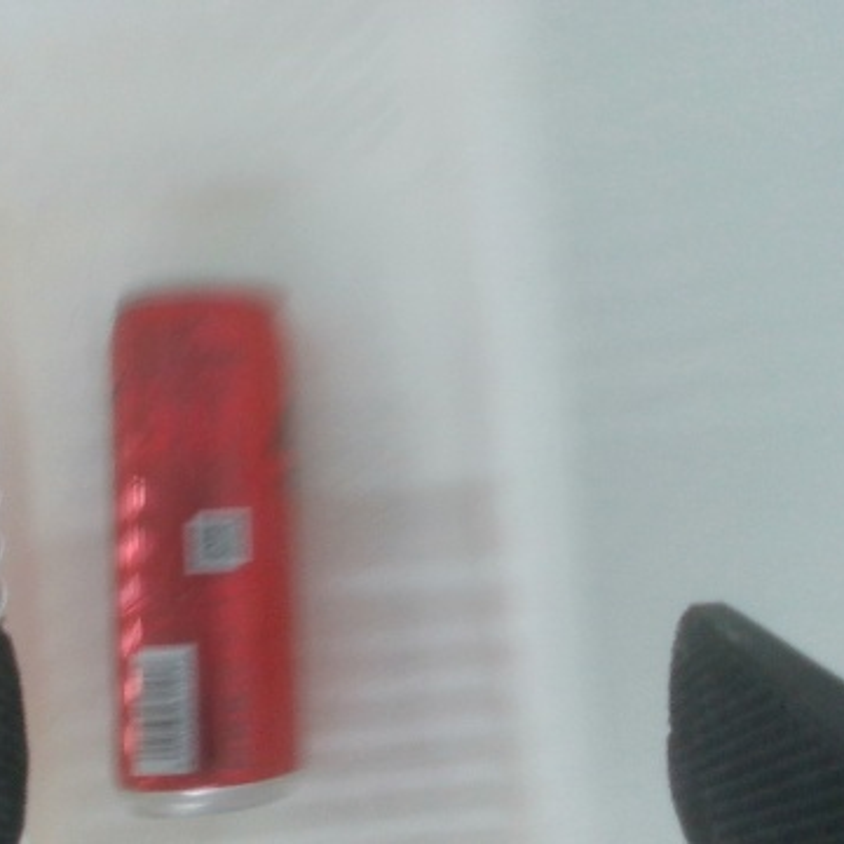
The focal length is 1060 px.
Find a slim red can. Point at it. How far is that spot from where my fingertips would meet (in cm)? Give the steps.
Where the fingertips would meet: at (356, 682), depth ~ 11.9 cm
Slim red can: at (205, 547), depth ~ 26.9 cm
Ahead = object depth - fingertip depth = 26.9 - 11.9 = 15.0 cm
Right of the fingertips ~ -3.4 cm
Down from the fingertips ~ 0.2 cm
Total distance = sqrt(ahead**2 + right**2 + down**2) = sqrt(15.0**2 + (-3.4)**2 + 0.2**2) = 15.4 cm
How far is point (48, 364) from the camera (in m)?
0.35
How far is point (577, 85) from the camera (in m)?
0.36
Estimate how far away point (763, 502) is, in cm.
33.6
